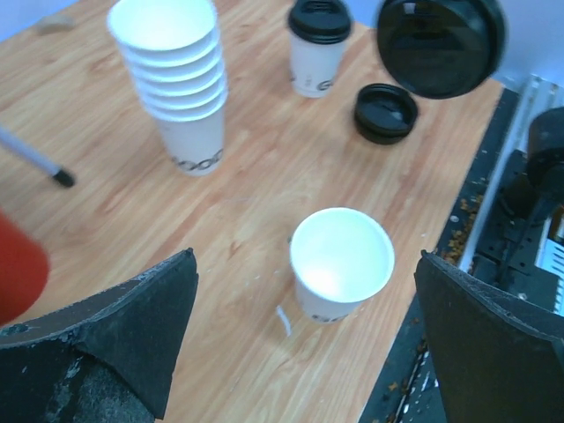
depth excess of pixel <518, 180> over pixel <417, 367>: 7.1 centimetres
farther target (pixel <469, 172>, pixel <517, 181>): pixel <469, 172>
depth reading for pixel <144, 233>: 44.8 centimetres
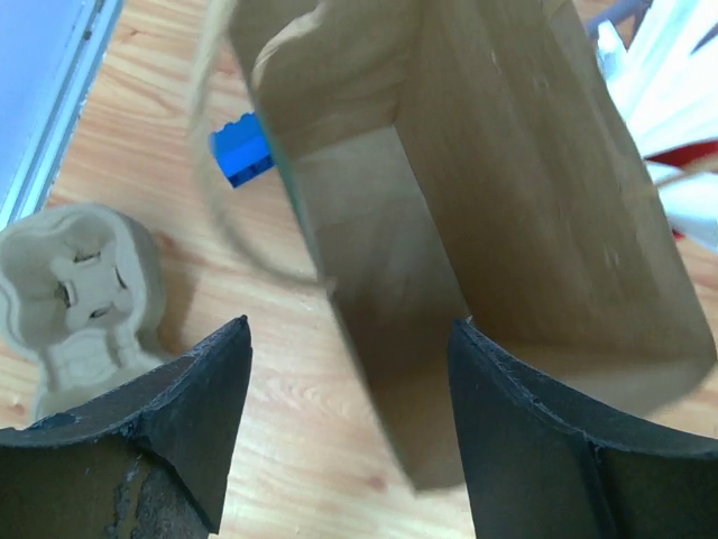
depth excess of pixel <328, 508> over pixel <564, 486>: 33.1 centimetres
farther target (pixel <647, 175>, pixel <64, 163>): pixel <64, 163>
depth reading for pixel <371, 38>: 28.8 centimetres
